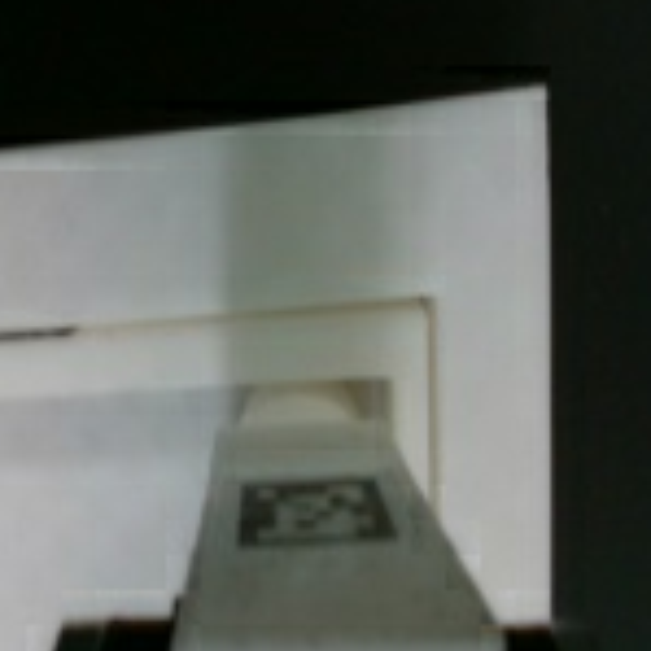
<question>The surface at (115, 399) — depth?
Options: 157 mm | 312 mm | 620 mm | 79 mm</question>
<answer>157 mm</answer>
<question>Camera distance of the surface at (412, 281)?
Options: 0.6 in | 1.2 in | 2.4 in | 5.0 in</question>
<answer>5.0 in</answer>
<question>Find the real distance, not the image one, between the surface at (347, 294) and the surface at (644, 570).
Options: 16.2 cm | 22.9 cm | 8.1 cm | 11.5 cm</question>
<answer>8.1 cm</answer>
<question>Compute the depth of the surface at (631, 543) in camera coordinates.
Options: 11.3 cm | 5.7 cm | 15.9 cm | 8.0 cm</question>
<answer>15.9 cm</answer>
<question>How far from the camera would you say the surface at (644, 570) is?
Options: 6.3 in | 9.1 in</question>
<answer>6.3 in</answer>
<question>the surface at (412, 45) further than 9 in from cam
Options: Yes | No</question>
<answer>No</answer>
